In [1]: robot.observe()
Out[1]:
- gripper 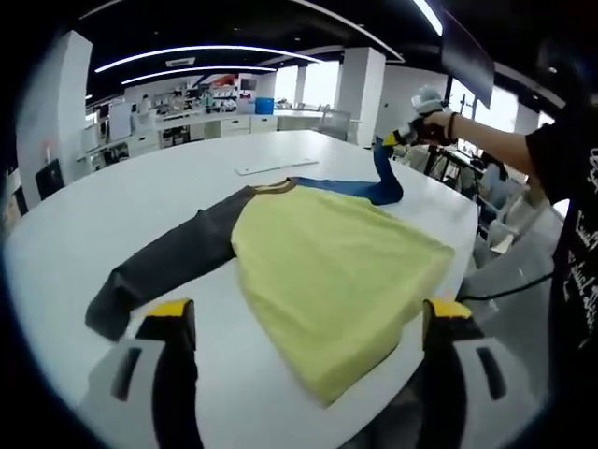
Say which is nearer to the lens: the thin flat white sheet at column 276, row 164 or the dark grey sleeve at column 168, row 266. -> dark grey sleeve
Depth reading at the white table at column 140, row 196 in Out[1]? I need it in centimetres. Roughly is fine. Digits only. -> 39
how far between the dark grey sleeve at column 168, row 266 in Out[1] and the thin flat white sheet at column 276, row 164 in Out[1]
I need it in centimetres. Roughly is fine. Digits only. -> 48
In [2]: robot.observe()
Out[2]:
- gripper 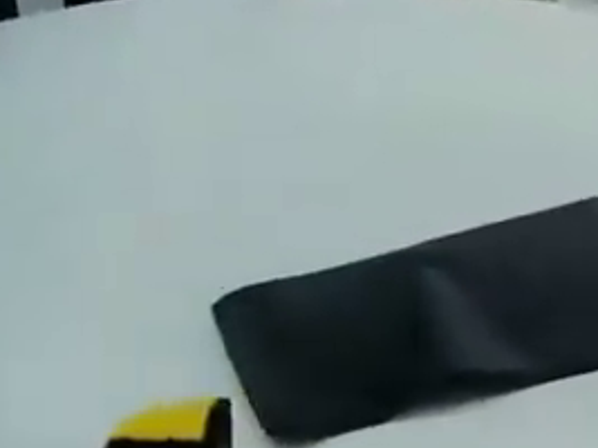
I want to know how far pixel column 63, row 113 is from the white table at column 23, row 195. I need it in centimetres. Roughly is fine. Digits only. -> 17
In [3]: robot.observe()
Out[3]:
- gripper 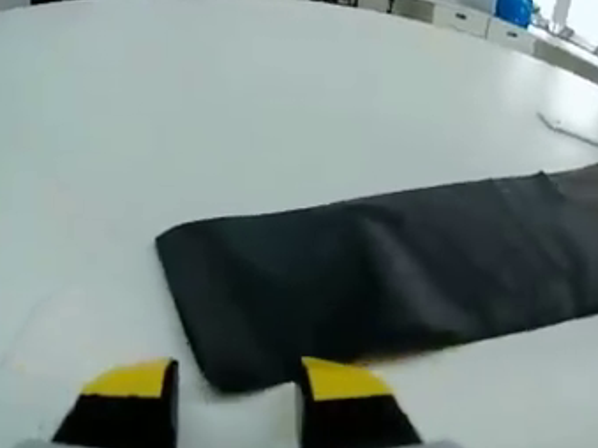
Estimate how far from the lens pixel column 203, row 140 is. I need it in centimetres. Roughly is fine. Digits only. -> 25
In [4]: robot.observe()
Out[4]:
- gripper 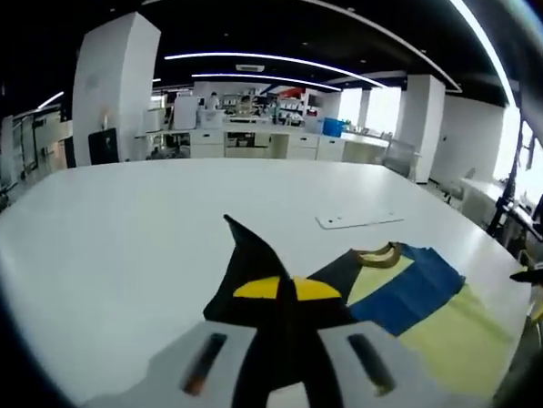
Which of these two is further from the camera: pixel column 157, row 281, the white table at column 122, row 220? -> white table at column 122, row 220
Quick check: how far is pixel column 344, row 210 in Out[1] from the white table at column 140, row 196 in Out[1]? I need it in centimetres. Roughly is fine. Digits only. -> 54
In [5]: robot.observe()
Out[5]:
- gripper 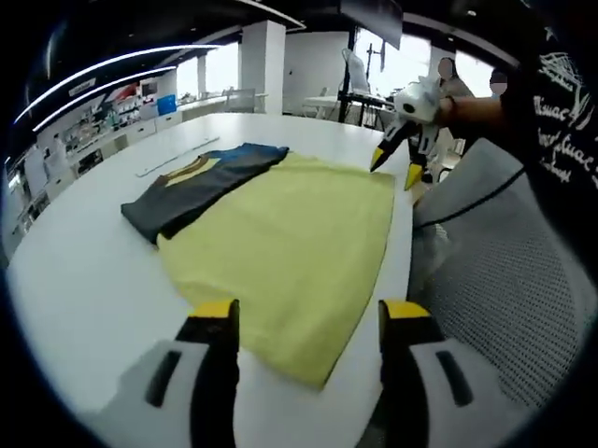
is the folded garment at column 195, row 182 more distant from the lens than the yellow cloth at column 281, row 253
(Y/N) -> Y.
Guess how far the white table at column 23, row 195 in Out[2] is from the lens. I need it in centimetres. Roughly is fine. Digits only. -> 36
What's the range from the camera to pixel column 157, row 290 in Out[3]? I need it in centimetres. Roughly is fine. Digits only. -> 16
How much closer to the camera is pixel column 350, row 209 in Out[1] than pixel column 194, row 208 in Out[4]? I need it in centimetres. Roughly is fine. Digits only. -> 7
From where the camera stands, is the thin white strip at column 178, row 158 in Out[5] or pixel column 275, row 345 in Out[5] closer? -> pixel column 275, row 345 in Out[5]
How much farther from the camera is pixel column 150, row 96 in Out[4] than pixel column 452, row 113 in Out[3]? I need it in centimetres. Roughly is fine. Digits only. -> 177
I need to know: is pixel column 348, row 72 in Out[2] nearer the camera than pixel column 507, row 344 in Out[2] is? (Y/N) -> N.
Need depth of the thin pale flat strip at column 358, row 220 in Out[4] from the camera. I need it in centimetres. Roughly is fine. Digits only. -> 48
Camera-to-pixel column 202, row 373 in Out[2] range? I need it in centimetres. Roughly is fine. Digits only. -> 21
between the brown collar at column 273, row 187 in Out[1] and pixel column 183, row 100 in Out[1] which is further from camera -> pixel column 183, row 100 in Out[1]
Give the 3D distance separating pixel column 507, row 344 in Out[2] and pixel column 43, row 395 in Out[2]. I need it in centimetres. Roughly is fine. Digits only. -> 23
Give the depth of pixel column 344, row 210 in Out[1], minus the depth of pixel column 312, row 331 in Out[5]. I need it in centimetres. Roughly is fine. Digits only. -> 27
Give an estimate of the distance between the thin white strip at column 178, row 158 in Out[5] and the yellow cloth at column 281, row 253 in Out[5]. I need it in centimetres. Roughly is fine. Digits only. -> 44
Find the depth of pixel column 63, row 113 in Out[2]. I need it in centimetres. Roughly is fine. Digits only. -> 49
